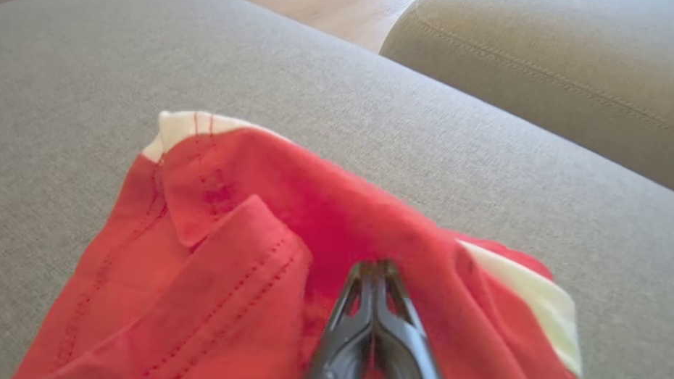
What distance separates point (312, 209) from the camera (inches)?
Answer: 5.1 inches
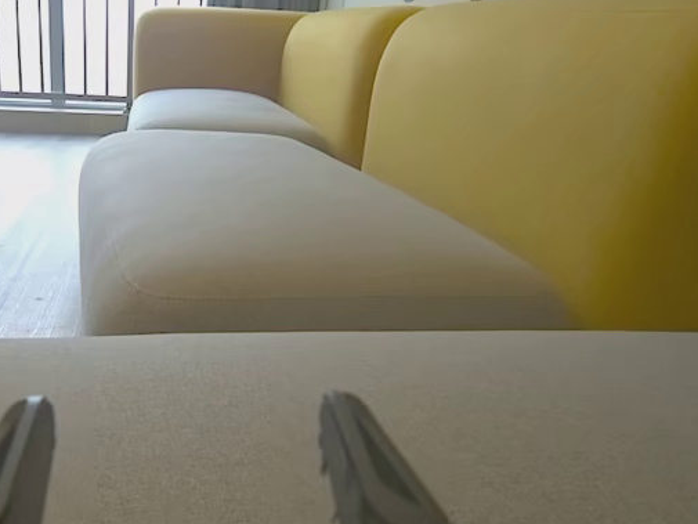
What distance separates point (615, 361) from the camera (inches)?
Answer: 22.2 inches
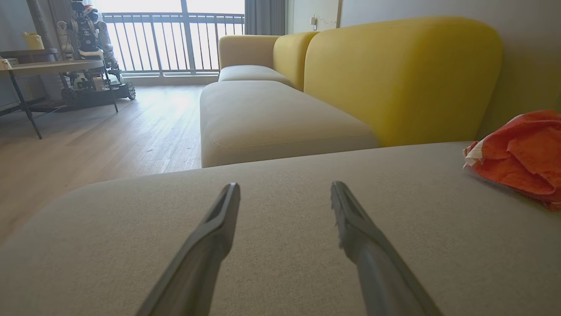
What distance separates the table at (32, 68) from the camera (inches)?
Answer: 59.9 inches
